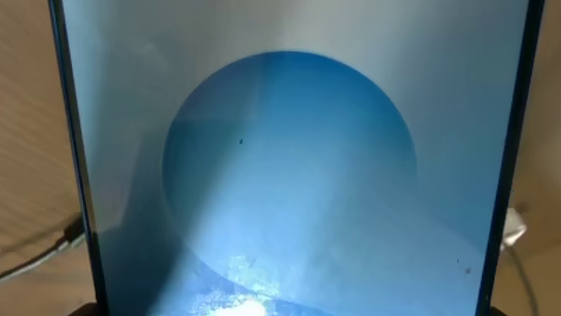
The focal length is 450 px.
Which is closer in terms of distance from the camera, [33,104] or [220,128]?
[220,128]

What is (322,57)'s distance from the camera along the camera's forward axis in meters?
0.071

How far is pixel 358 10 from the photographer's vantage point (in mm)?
69

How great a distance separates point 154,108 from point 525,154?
0.369 metres

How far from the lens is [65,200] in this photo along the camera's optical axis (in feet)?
0.709

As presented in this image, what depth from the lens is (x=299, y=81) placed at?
0.073 m

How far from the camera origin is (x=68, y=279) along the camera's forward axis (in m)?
0.289

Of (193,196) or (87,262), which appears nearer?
(193,196)

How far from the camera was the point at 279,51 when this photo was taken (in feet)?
0.234

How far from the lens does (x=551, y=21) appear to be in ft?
0.723

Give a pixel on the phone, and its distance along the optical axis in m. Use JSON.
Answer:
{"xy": [291, 160], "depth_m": 0.077}

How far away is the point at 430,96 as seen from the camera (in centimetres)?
7.2

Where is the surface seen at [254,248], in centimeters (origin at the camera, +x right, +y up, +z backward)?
(-0.5, -1.7, -8.2)

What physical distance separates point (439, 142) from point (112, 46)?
0.055 metres

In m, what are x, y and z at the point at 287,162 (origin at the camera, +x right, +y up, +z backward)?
(0.001, -0.001, -0.077)

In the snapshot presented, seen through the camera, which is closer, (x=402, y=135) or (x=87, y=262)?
(x=402, y=135)

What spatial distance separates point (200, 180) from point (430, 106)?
41 mm
